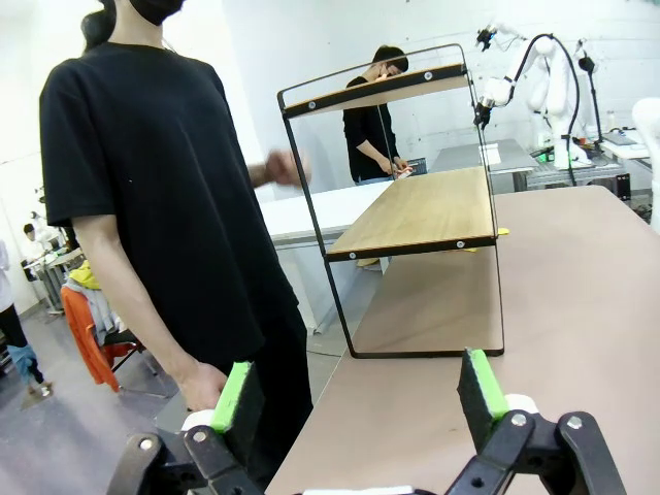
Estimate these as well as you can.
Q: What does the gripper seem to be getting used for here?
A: Handling or approaching a small shelf rack
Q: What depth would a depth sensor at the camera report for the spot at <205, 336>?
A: 60.2 centimetres.
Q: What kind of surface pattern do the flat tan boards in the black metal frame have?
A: Wood grain
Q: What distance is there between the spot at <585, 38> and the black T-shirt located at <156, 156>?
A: 393.1 centimetres.
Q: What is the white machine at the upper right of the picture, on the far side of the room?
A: A robot arm
